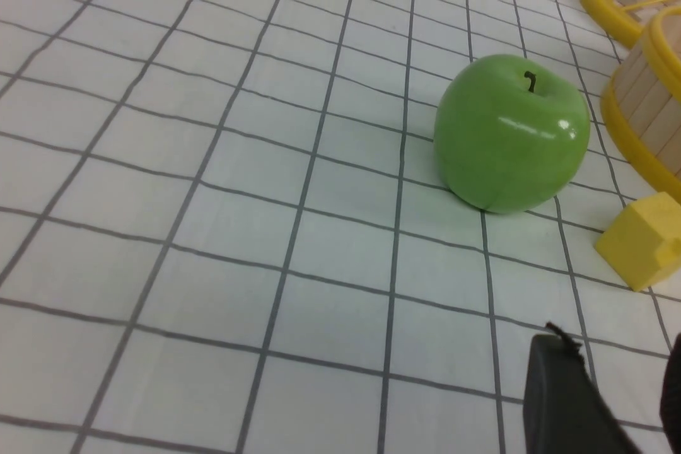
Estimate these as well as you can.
Hey, how wide's the green apple at (511, 123) (centimetres)? A rough figure will do. Format: JSON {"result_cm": 8}
